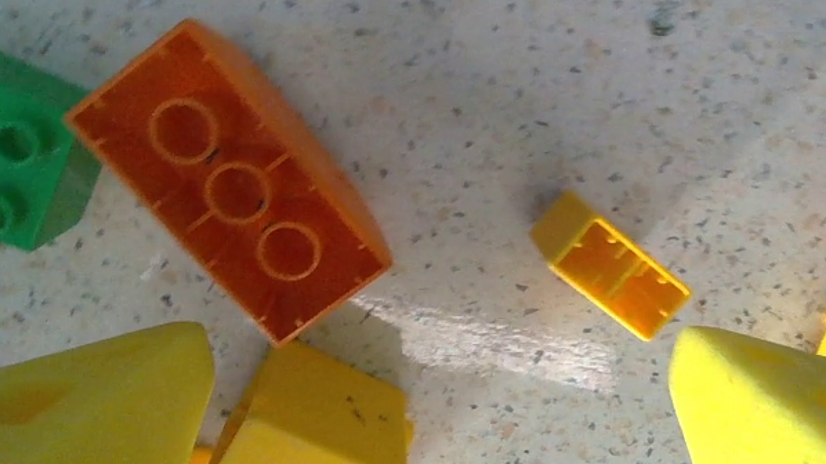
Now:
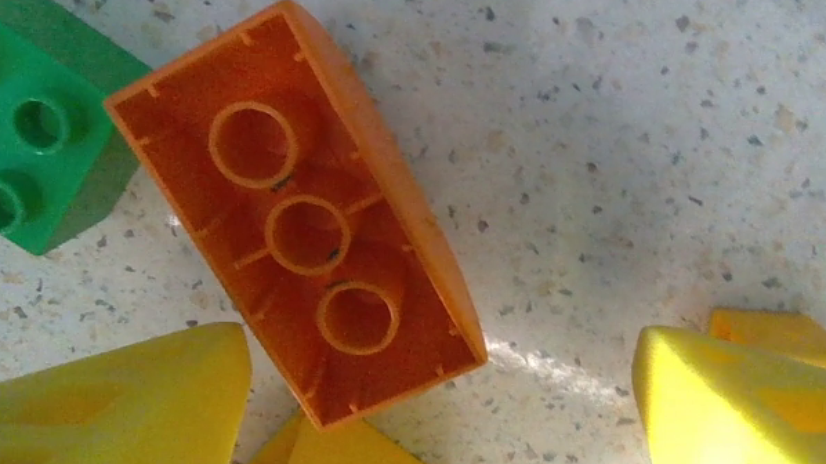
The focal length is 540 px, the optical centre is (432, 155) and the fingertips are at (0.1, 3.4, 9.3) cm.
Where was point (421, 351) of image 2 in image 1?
[342, 268]
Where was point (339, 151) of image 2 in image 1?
[254, 129]
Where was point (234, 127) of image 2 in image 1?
[167, 120]
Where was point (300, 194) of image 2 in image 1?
[226, 162]
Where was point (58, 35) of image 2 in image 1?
[16, 75]
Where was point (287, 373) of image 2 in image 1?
[244, 304]
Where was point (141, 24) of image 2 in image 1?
[82, 59]
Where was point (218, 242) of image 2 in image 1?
[172, 211]
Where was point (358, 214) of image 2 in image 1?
[275, 170]
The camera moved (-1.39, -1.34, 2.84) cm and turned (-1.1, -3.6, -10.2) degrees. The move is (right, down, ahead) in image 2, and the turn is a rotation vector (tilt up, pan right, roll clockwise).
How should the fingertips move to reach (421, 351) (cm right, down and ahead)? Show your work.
Match in image 1: (342, 268)
Lens distortion: small
Corrected for the turn = (342, 268) rotated by (1.1, 3.6, 10.2) degrees = (359, 242)
Shift in y = 242 - 351 = -109 px
Pixels from centre = 242 - 155 = 87 px
Depth = (focal length · move down - pixels from centre · move ahead) / shift = (540 · (-1.34) - 87 · 2.84) / (-109) = (-723.6 - 247.08) / (-109) = -970.68 / (-109) = 8.9 cm
Right of the camera = (x - centre x) · depth / focal length = (421 - 432) · 8.9 / 540 = -0.2 cm
Down from the camera = (y - centre y) · depth / focal length = (351 - 155) · 8.9 / 540 = 3.2 cm
From the fingertips = (right, down, depth) - fingertips = (-0.2, 3.2, 8.9) - (0.1, 3.4, 9.3) = (-0.3, -0.2, -0.4) cm
If I closed now, would that point be between the fingertips? yes
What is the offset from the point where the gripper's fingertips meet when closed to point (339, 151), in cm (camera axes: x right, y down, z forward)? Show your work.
Match in image 1: (254, 129)
Lens distortion: small
Corrected for the turn = (254, 129) rotated by (1.1, 3.6, 10.2) degrees = (299, 92)
Shift in y = 92 - 151 = -59 px
Pixels from centre = 92 - 155 = -63 px
Depth = (focal length · move down - pixels from centre · move ahead) / shift = (540 · (-1.34) - (-63) · 2.84) / (-59) = (-723.6 - (-178.92)) / (-59) = -544.68 / (-59) = 9.2 cm
Right of the camera = (x - centre x) · depth / focal length = (339 - 432) · 9.2 / 540 = -1.6 cm
Down from the camera = (y - centre y) · depth / focal length = (151 - 155) · 9.2 / 540 = -0.1 cm
From the fingertips = (right, down, depth) - fingertips = (-1.6, -0.1, 9.2) - (0.1, 3.4, 9.3) = (-1.7, -3.5, -0.1) cm
If I closed now, would that point be between the fingertips? no
